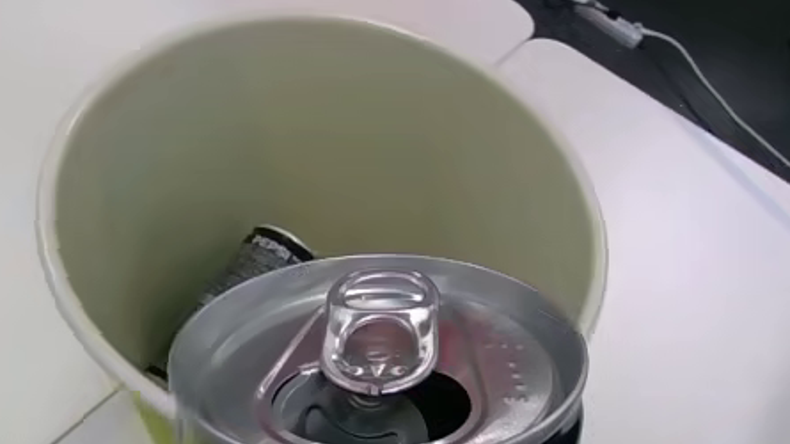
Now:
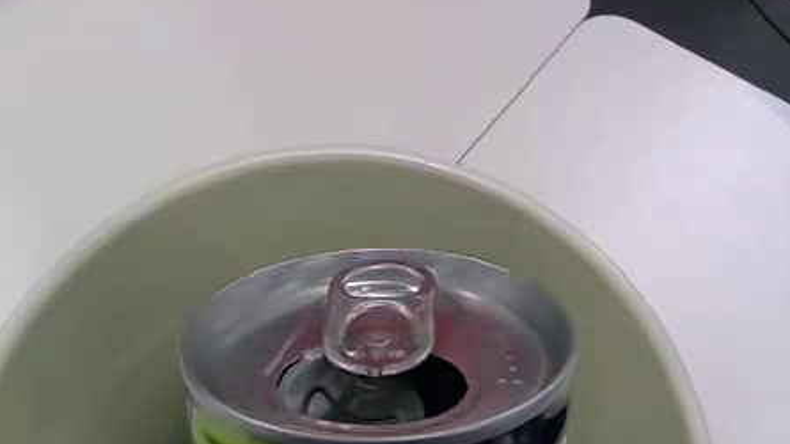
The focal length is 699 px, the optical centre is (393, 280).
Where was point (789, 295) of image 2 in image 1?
[682, 264]
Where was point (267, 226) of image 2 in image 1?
[281, 77]
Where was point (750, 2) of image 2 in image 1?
[674, 90]
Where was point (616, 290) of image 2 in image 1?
[540, 129]
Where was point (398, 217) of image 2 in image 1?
[382, 83]
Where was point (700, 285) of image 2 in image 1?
[611, 248]
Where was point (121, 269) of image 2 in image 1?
[175, 77]
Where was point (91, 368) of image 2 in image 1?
[138, 155]
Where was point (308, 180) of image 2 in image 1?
[318, 40]
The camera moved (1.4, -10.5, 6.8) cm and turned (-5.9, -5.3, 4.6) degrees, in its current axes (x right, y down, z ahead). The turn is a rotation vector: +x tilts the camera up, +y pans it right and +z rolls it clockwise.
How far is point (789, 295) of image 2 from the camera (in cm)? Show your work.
In image 1: (682, 264)
Lens distortion: small
Corrected for the turn = (682, 264) rotated by (5.9, 5.3, -4.6) degrees = (759, 162)
Disparity in y = 162 - 295 = -133 px
Pixels from centre = 162 - 280 = -118 px
Depth = (focal length * move down - pixels from centre * move ahead) / disparity = (699 * (-10.5) - (-118) * 6.8) / (-133) = (-7339.5 - (-802.4)) / (-133) = -6537.1 / (-133) = 49.2 cm
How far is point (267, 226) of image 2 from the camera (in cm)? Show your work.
In image 1: (281, 77)
Lens distortion: small
Corrected for the turn = (281, 77) rotated by (5.9, 5.3, -4.6) degrees = (325, 7)
Disparity in y = 7 - 226 = -219 px
Pixels from centre = 7 - 280 = -273 px
Depth = (focal length * move down - pixels from centre * move ahead) / disparity = (699 * (-10.5) - (-273) * 6.8) / (-219) = (-7339.5 - (-1856.4)) / (-219) = -5483.1 / (-219) = 25.0 cm
